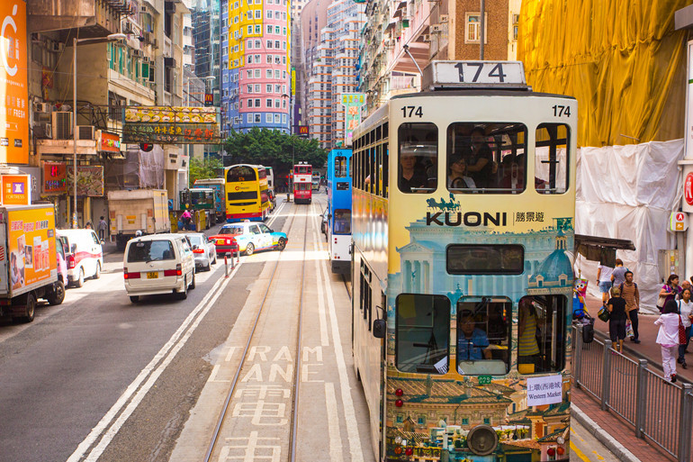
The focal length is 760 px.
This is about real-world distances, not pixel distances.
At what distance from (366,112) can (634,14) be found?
50629 millimetres

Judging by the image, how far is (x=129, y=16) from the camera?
45074 millimetres

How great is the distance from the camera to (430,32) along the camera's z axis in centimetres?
4039

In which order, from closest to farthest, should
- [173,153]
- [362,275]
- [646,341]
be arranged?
[362,275]
[646,341]
[173,153]

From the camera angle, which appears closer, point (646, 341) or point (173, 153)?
point (646, 341)

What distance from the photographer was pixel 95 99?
4127cm

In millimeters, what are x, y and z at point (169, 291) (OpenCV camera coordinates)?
(-5011, 1708, 21420)

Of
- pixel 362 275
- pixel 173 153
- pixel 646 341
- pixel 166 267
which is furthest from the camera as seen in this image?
pixel 173 153

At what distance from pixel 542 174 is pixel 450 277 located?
52.9 inches

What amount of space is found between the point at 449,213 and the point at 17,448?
20.8ft

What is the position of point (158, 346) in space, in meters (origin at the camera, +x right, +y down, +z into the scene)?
(-3.91, 2.40, 15.75)

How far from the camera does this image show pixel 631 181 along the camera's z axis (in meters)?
20.5

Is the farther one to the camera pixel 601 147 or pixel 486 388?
pixel 601 147

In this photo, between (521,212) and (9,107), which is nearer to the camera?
(521,212)

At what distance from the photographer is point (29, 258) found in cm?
1895

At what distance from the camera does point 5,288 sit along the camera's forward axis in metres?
17.7

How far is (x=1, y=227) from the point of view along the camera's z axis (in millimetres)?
17677

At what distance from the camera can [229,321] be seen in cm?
1855

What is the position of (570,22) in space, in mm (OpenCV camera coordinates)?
(7217, -6744, 24707)

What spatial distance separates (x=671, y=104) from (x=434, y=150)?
14537 millimetres

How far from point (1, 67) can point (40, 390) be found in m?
20.8

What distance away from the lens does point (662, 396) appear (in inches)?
380

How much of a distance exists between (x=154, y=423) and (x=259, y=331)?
262 inches
